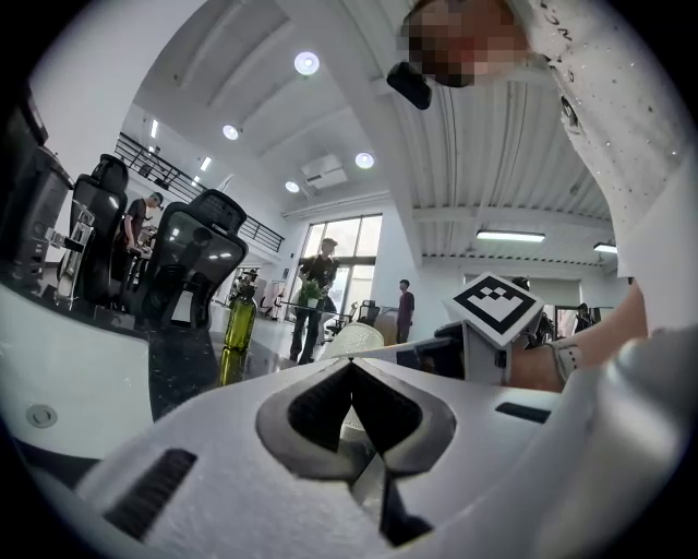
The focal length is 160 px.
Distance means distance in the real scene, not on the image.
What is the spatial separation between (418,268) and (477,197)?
2428 mm

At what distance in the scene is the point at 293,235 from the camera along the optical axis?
6.364 m

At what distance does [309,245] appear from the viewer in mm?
6087

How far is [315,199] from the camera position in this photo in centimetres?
573.5

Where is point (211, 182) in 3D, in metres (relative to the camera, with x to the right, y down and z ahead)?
(-4.765, -3.285, 4.168)

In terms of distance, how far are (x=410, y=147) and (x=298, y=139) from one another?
354.7cm

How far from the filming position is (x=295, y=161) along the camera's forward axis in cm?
428.0

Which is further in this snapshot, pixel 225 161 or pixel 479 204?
pixel 225 161

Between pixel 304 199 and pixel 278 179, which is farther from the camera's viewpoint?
pixel 304 199

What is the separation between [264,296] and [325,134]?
5600 mm

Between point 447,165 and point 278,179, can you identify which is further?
point 278,179

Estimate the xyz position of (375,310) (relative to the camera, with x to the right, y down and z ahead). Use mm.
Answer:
(603, 757, 3814)

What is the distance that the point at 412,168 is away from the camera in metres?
2.017

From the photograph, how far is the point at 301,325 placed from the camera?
2.171 meters

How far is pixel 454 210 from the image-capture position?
233.9 cm

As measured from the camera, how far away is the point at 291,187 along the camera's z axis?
519.5 cm

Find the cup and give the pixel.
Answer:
(354, 342)

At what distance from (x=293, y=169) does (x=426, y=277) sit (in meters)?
5.205
